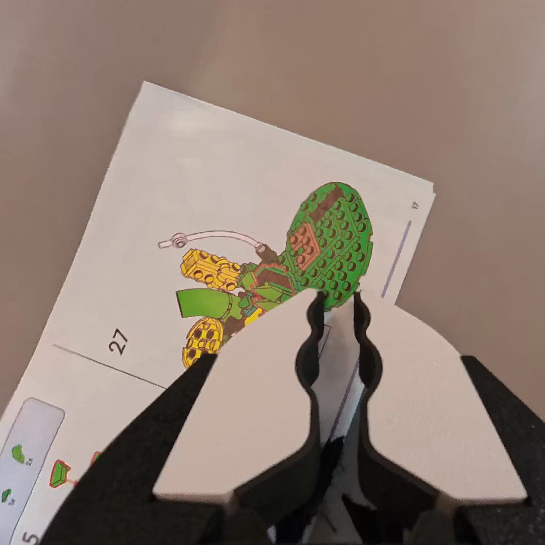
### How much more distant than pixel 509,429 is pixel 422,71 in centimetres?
9.1

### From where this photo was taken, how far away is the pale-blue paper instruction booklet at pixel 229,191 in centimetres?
16.0

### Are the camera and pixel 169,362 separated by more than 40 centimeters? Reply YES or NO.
NO.

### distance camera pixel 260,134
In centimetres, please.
16.2

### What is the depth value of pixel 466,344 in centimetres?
13.2

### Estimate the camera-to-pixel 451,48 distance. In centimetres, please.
15.5

